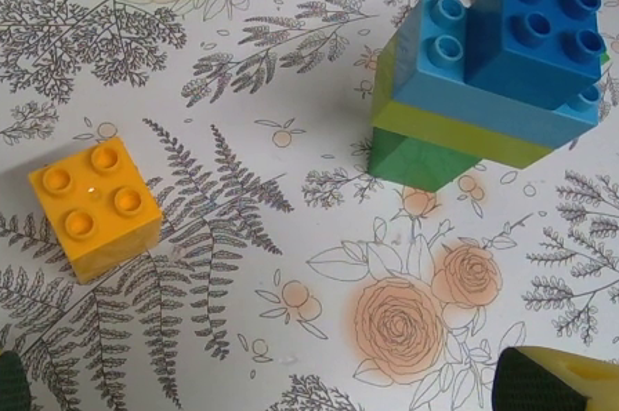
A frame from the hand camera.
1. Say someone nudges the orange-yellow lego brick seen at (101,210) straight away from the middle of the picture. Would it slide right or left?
left
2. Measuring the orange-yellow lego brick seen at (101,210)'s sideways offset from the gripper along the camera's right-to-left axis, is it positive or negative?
positive
